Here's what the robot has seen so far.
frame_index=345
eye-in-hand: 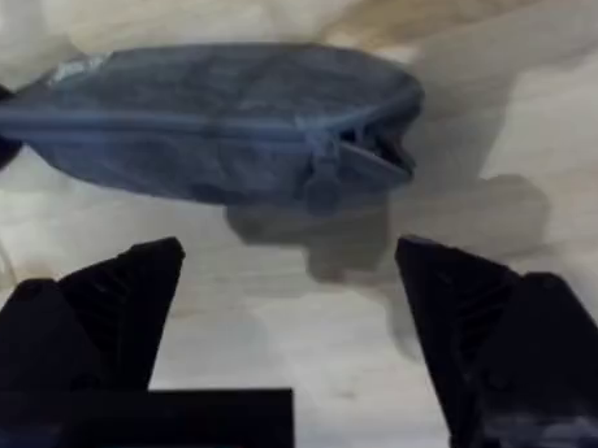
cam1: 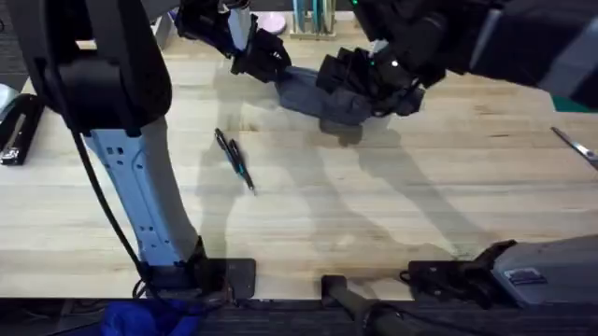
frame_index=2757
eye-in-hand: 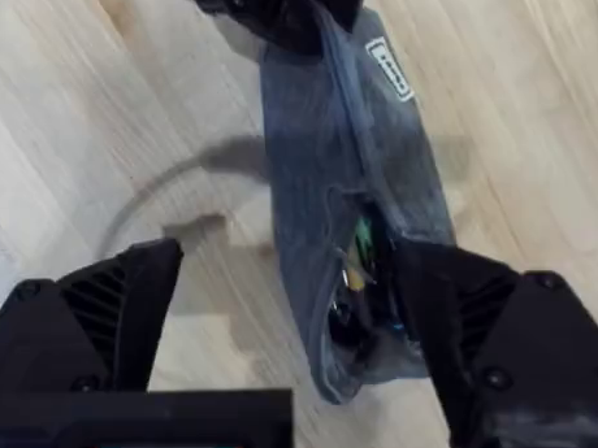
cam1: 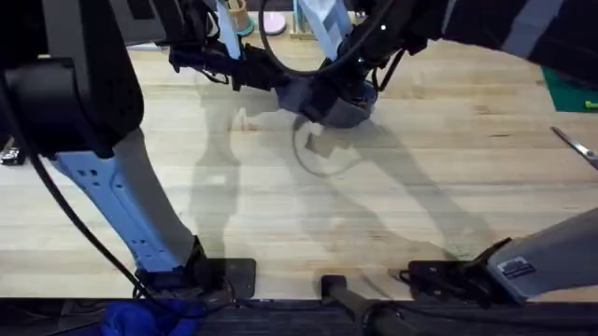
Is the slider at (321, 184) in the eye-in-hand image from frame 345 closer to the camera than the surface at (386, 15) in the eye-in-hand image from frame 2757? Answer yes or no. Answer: yes
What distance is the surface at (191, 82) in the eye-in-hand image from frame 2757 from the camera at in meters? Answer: 0.294 m
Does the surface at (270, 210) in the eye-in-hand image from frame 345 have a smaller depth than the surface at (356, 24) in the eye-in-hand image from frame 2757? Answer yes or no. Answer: no
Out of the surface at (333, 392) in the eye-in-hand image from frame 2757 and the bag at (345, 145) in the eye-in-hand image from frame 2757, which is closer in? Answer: the bag at (345, 145) in the eye-in-hand image from frame 2757
